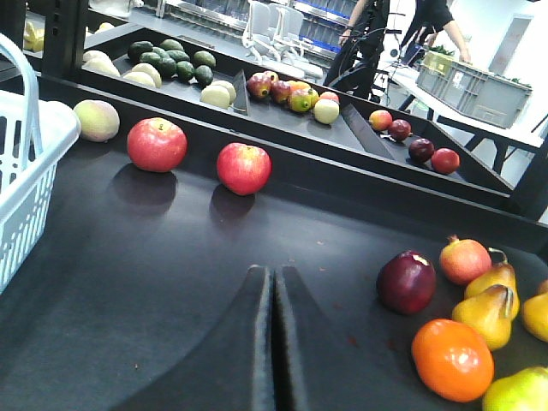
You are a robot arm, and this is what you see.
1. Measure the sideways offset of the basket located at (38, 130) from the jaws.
Something like 19.6 cm to the left.
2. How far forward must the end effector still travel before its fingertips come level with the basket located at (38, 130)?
Around 26.0 cm forward.
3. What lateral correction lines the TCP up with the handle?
Roughly 18.4 cm to the left.
